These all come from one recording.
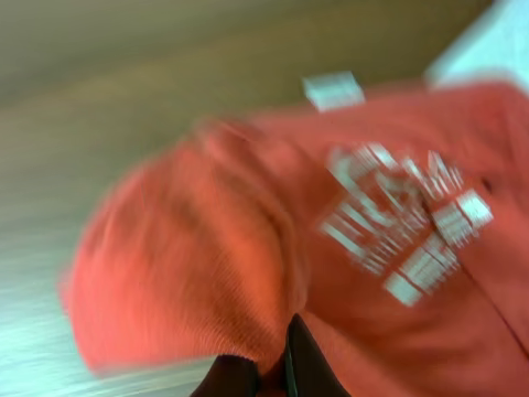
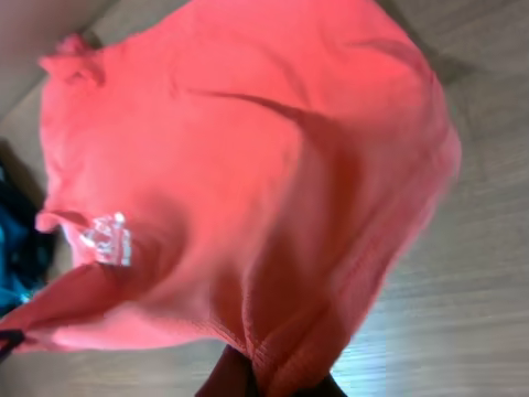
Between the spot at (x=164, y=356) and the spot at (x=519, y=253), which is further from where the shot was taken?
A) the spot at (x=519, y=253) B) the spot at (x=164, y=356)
B
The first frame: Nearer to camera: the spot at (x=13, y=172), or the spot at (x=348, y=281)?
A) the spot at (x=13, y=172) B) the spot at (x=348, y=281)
B
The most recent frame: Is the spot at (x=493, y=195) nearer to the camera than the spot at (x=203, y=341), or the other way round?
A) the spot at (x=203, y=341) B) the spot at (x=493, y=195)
B
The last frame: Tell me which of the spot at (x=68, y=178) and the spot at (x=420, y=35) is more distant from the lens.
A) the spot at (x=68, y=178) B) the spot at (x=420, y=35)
A
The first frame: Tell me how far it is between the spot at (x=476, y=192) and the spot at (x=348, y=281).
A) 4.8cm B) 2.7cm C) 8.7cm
C
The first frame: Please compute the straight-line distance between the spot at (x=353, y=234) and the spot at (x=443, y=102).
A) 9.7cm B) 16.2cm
A
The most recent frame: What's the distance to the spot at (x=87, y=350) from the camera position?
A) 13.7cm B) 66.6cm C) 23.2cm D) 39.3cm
B
